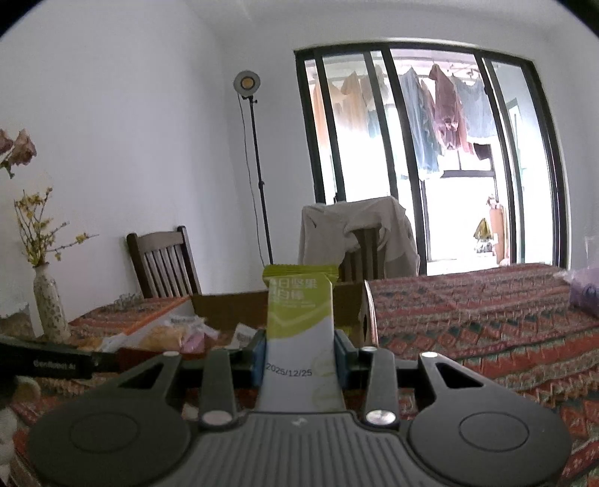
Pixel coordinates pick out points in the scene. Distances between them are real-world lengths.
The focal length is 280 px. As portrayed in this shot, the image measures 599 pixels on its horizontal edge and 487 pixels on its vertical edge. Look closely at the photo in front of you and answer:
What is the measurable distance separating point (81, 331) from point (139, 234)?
21.86 inches

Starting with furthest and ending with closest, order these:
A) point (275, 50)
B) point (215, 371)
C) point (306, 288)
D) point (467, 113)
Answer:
point (467, 113) > point (275, 50) > point (306, 288) > point (215, 371)

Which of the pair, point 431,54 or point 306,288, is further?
point 431,54

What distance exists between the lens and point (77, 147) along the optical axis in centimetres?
63.6

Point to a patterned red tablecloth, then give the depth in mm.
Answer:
(486, 330), 335 mm

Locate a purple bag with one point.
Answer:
(584, 295)

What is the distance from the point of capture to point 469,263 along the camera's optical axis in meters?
3.188

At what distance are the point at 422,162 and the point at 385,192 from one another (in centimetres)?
61.3

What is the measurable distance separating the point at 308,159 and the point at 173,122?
104.9 centimetres

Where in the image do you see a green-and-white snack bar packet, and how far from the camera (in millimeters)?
(299, 318), 130 millimeters

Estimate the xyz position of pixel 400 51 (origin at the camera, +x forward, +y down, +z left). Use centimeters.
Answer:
(181.3, -196.8, -89.7)

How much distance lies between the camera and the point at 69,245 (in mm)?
600

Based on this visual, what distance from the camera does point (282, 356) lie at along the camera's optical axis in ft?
0.374

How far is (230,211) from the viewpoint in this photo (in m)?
1.908

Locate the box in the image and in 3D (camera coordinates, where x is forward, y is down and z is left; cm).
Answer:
[224,305], at (49.3, 6.5, 13.9)

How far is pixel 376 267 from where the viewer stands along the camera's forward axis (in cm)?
121.4

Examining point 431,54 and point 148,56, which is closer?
point 148,56

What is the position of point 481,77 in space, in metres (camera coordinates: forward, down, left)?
(2.104, -2.212, -2.073)

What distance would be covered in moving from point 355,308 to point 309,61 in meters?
2.285

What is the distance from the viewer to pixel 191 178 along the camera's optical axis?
1.413 metres

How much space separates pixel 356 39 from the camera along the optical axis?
1659mm
